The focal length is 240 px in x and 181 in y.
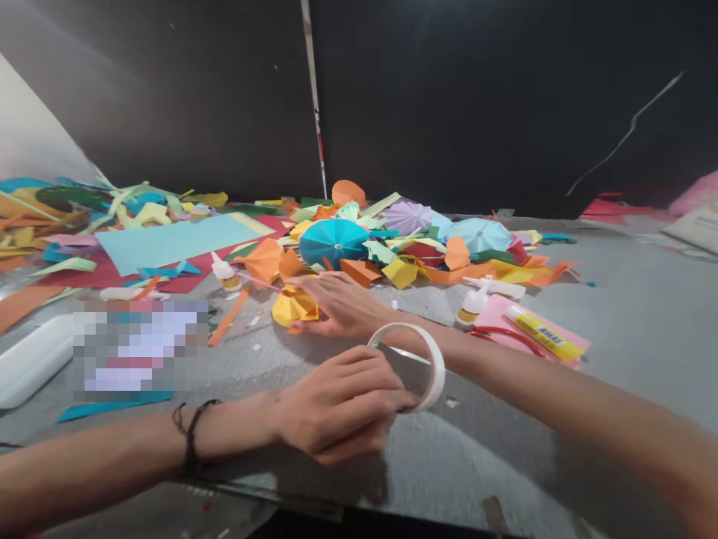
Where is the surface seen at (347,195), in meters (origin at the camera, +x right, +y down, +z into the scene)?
(-0.034, -0.290, 0.702)

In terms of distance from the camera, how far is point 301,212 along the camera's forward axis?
2.211 feet

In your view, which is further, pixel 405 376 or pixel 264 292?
pixel 264 292

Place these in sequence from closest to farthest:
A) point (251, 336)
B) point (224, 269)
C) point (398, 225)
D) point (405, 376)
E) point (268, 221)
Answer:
point (405, 376) < point (251, 336) < point (224, 269) < point (398, 225) < point (268, 221)

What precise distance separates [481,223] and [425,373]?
17.13 inches

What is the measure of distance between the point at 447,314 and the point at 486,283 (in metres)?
0.117

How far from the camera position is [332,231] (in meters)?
0.454

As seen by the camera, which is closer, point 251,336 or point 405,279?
point 251,336

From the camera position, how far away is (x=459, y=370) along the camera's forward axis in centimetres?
23.8

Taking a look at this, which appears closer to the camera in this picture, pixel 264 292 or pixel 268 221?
pixel 264 292

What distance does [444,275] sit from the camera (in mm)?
442

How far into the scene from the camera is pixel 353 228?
1.513 feet

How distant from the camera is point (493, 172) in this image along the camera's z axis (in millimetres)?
1527

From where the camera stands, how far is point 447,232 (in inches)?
22.84

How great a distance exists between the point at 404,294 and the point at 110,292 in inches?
19.96

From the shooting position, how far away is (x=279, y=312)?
1.258ft

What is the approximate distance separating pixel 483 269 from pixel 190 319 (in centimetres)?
51.7

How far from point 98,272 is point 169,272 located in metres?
0.152

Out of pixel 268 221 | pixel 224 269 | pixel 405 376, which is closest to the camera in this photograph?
pixel 405 376

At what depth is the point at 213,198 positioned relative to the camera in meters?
0.811

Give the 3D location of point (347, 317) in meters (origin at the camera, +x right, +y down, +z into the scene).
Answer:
(-0.014, 0.075, 0.284)

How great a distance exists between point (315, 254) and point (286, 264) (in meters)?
0.060

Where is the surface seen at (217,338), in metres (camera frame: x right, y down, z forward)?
(-0.204, 0.132, 0.350)
